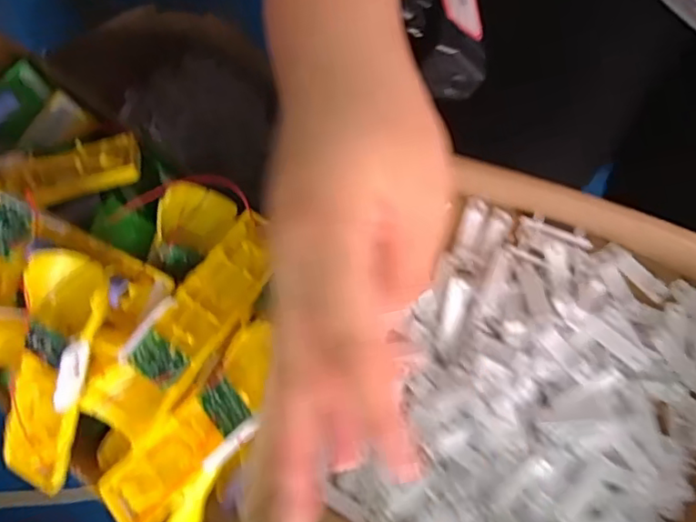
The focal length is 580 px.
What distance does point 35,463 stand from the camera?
1.290 feet

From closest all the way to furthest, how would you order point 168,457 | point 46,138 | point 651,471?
1. point 651,471
2. point 168,457
3. point 46,138

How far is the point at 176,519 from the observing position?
39.2cm

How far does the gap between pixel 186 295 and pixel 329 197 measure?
24.2cm

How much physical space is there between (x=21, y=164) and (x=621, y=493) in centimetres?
43.6

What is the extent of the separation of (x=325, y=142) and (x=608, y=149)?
12.48 inches

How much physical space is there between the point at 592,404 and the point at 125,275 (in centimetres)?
28.9

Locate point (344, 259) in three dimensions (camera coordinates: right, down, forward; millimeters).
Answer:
(-1, -1, 163)

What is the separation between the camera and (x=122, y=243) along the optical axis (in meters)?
0.410

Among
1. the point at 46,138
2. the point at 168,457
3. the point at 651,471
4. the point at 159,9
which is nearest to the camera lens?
the point at 651,471

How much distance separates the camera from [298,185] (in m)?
0.169

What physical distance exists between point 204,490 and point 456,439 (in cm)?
19.3

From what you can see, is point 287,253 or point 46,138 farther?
point 46,138

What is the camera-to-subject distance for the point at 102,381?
1.239ft

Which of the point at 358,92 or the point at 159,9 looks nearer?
the point at 358,92

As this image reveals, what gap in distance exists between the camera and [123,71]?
64.6cm

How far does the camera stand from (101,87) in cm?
64.4

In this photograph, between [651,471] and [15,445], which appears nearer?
[651,471]

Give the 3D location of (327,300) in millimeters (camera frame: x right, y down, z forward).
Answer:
(-5, 11, 161)

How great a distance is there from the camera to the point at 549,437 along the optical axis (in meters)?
0.280

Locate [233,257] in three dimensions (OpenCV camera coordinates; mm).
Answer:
(-78, -3, 397)

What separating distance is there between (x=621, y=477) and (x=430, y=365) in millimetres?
104

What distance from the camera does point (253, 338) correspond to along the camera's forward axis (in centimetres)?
36.4
